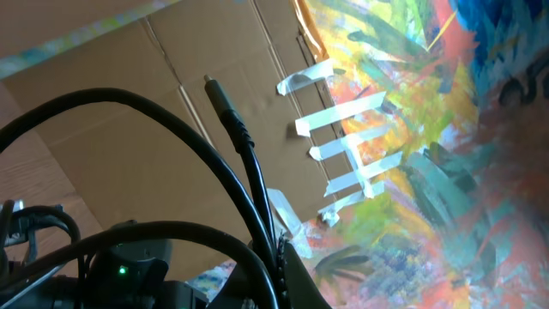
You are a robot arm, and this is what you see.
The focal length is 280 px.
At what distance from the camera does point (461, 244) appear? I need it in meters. 1.153
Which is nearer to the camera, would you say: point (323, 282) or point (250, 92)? point (250, 92)
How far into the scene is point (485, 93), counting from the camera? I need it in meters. 1.020
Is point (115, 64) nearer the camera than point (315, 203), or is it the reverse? point (115, 64)
